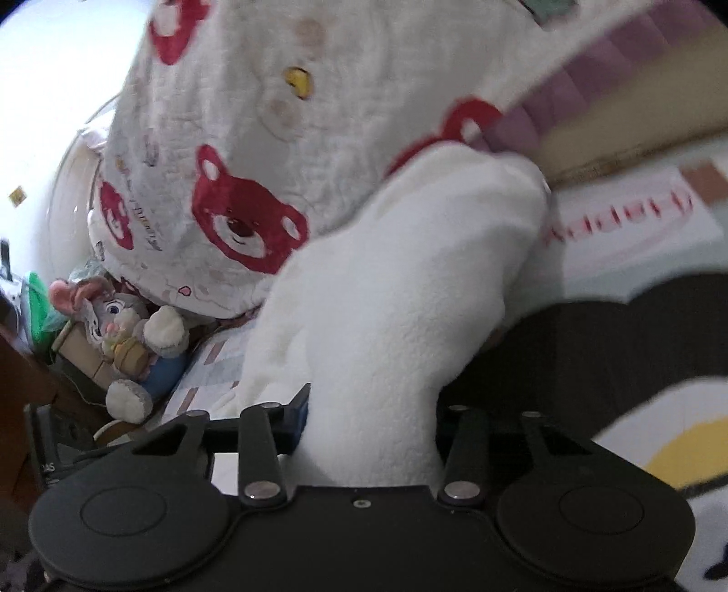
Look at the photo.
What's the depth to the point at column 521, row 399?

The depth is 188mm.

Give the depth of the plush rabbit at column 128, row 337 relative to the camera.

It's 707mm away.

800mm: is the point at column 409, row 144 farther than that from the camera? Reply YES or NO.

NO

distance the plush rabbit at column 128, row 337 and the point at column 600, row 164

It comes to 968mm.

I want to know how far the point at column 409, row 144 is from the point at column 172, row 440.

~352mm

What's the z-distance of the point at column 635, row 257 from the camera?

Around 179mm.

